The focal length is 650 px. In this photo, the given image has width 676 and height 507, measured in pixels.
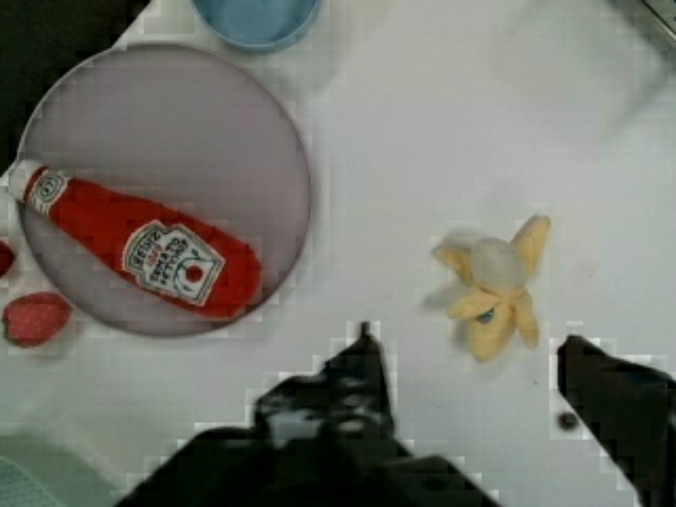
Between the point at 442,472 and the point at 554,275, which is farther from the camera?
the point at 554,275

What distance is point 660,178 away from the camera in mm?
564

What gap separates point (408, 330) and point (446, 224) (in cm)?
9.9

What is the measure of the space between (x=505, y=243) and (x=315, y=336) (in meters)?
0.183

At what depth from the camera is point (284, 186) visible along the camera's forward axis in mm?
576

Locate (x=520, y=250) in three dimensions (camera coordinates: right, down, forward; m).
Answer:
(0.157, -0.003, 0.555)

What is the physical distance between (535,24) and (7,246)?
1.659ft

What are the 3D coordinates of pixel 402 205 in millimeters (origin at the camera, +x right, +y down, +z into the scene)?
(57, -42, 571)

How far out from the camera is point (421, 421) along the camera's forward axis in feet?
1.850

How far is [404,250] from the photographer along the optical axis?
56.9 centimetres

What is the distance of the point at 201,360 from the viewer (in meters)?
0.576

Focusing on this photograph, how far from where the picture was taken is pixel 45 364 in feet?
1.889

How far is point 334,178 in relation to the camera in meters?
0.578

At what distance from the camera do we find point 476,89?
0.575 metres

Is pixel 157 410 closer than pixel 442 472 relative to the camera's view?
No

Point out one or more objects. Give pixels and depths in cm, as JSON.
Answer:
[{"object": "table", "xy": [630, 170], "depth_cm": 56.5}]

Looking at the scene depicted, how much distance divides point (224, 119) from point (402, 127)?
15.7 centimetres
